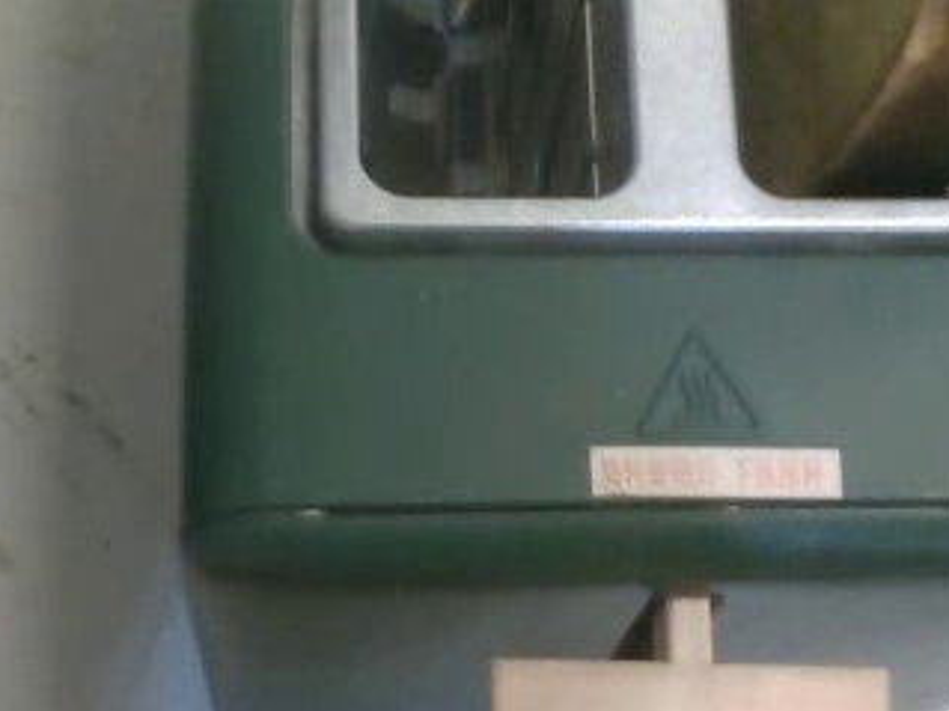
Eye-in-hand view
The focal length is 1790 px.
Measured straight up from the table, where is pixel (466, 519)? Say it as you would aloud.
fifteen centimetres
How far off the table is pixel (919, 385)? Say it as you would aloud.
sixteen centimetres
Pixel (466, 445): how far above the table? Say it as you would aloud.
sixteen centimetres
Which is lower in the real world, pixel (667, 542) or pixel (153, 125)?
pixel (153, 125)
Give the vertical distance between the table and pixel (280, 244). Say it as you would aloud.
sixteen centimetres
